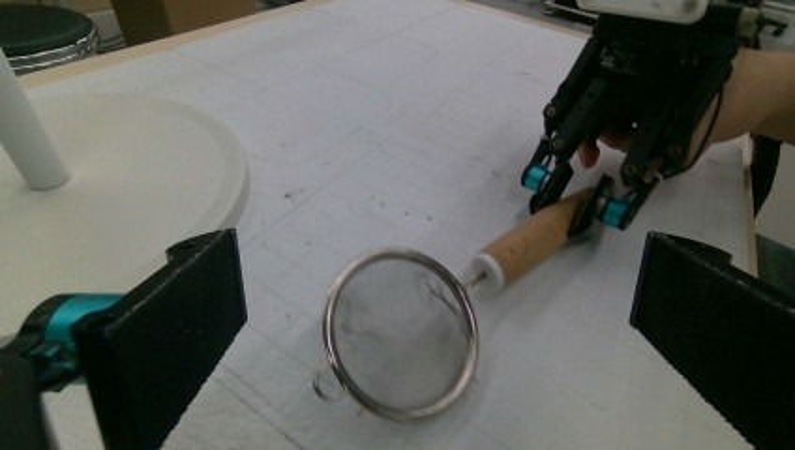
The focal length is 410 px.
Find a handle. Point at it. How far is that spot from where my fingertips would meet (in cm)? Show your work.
Where the fingertips would meet: pixel (432, 252), depth ≈ 11.4 cm
Handle: pixel (522, 248), depth ≈ 21.5 cm
Forward = object depth - fingertip depth = 21.5 - 11.4 = 10.1 cm
Right of the fingertips ≈ 5.6 cm
Down from the fingertips ≈ 0.5 cm
Straight-line distance = sqrt(forward^2 + right^2 + down^2) = sqrt(10.1^2 + 5.6^2 + 0.5^2) = 11.6 cm
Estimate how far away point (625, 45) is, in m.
0.231
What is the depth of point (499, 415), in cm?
16.9
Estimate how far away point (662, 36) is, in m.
0.212
